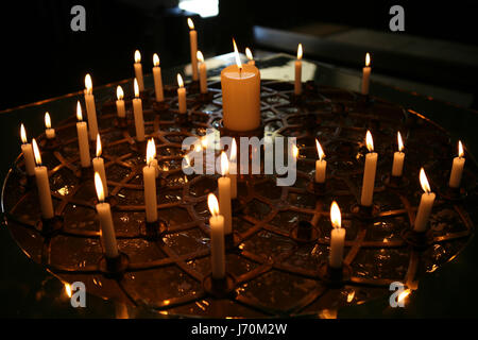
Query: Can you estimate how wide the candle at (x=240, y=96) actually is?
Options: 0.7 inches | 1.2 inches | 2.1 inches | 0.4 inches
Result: 2.1 inches
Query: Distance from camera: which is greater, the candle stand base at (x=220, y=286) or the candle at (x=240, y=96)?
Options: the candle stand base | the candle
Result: the candle
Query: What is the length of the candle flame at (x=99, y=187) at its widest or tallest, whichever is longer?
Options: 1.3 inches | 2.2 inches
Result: 1.3 inches
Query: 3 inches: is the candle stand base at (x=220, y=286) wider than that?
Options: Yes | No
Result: No
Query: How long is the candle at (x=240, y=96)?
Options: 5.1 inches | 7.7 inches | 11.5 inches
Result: 5.1 inches
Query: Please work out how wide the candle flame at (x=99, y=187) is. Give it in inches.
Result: 0.3 inches
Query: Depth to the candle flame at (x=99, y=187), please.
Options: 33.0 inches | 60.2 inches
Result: 33.0 inches
